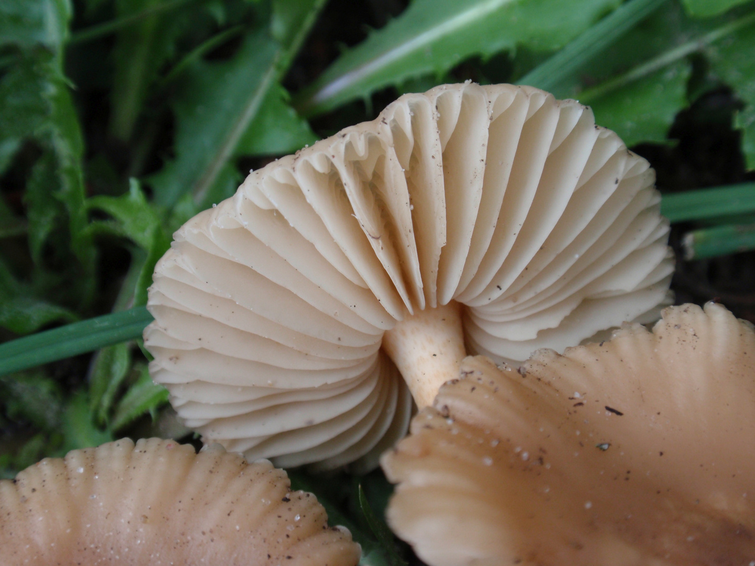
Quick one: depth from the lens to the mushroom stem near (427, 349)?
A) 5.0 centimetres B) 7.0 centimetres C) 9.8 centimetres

B

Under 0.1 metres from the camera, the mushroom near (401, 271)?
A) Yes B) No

A

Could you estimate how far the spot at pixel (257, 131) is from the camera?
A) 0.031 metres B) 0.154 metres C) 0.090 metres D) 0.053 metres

C

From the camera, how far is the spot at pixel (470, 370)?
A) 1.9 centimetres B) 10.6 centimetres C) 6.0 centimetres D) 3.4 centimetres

C

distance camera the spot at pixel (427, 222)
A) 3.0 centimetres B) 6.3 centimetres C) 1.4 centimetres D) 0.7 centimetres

B

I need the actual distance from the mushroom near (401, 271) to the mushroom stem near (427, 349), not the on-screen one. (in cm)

0.7 centimetres.

